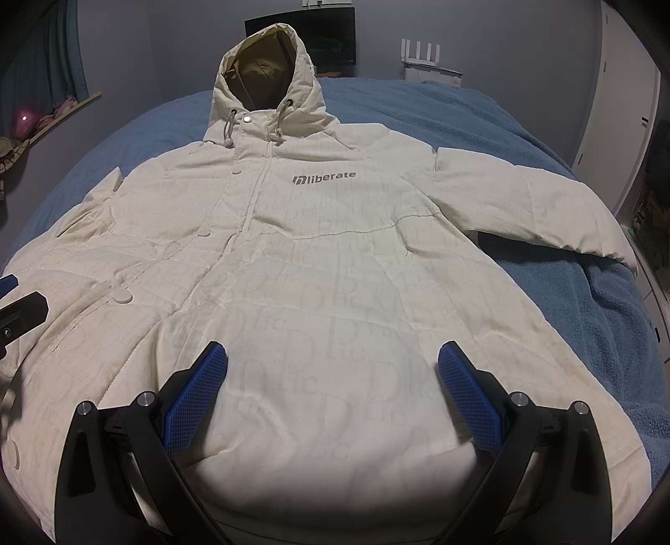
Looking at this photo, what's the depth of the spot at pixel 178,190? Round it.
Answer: 33 centimetres
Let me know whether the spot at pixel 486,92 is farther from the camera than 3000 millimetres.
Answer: no
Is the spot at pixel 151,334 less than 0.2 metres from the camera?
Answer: yes
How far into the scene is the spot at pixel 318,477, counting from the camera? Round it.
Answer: 7 centimetres
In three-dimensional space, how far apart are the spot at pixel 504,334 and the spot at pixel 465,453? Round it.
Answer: 9 centimetres
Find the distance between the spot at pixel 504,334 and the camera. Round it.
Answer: 14 centimetres
